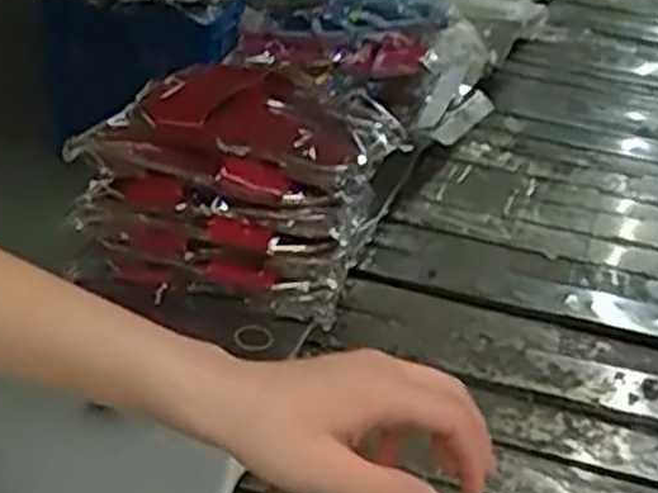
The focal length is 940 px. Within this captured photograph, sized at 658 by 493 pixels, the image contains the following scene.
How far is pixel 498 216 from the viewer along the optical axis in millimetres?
1156

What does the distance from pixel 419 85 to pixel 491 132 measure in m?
0.280

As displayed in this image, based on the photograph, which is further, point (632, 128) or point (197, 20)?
point (197, 20)

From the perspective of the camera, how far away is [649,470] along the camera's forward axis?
0.765 m

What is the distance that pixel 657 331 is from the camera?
0.918m

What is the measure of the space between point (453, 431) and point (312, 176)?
1.411ft

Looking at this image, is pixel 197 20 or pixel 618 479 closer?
pixel 618 479

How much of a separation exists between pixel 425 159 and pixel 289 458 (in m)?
0.881

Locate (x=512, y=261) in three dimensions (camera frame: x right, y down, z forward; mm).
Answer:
(213, 18, 1082)

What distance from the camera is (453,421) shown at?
0.425 metres

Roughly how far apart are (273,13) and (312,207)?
450 millimetres

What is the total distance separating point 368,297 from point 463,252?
165 mm

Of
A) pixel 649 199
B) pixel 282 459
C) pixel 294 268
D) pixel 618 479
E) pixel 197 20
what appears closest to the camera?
pixel 282 459

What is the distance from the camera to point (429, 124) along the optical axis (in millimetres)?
1200

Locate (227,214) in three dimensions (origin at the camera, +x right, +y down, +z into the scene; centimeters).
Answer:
(-9.0, -2.8, 83.2)

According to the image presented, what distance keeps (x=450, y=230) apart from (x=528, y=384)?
30.5 centimetres

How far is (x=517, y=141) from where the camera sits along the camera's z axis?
1.392 m

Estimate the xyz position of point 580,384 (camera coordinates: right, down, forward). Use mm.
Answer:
(228, 125, 846)

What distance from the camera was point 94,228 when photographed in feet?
2.932

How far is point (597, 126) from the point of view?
5.210ft

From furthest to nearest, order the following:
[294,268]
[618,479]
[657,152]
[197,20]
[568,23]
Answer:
[197,20], [568,23], [657,152], [294,268], [618,479]

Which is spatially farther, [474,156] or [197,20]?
[197,20]

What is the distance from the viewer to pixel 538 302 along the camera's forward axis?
0.950 metres
